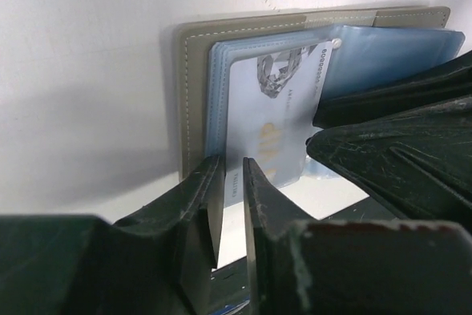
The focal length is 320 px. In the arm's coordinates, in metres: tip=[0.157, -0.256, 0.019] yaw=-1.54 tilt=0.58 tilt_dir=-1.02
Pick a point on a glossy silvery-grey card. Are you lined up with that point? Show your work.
Glossy silvery-grey card: pixel (270, 123)
Spot straight below the gripper: (230, 159)
Offset right in the picture ≈ 0.021 m
Offset up in the picture ≈ 0.014 m
Picture right, in the arm's axes = (cos(yaw), sin(yaw)) = (cos(-1.54), sin(-1.54)) = (0.031, -1.000)
Picture up, in the arm's axes = (-sin(yaw), cos(yaw)) = (1.000, 0.031)
Move = offset right * picture right + offset up * picture up = 0.021 * (0.031, -1.000) + 0.014 * (1.000, 0.031) = (0.015, -0.021) m
Target = tip + move = (0.157, -0.256) + (0.015, -0.021) = (0.172, -0.277) m
Length of the move = sqrt(0.015^2 + (-0.021)^2) = 0.026 m
Lined up (within 0.02 m)? 0.026 >= 0.02, so no
